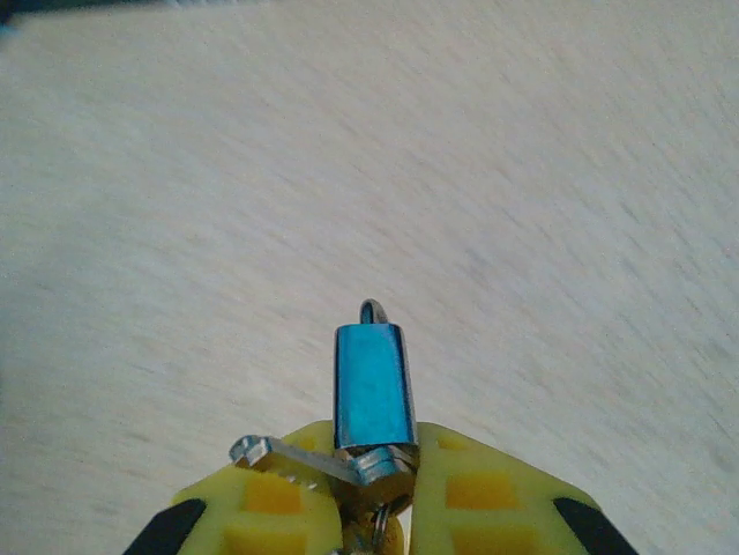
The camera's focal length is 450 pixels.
[request] Nearer to camera: the key at <290, 461>, or the padlock at <372, 387>?
[reply] The nearer one is the key.
[request] Depth reading at the spot at pixel <209, 32>? Report lengths in cm.
[reply] 40.9 centimetres.
[request] Looking at this photo, would you say the spot at pixel <604, 359> is nearer to the camera than the spot at pixel <21, 479>?
[reply] yes
[request] How big is the depth gap between the spot at pixel <171, 433> and the spot at pixel <465, 516>? Report lengths in cm.
[reply] About 17.0 centimetres.
[request] What's the range from the camera to the spot at pixel <87, 223>? Report lengths in cm.
[reply] 32.6 centimetres, roughly.
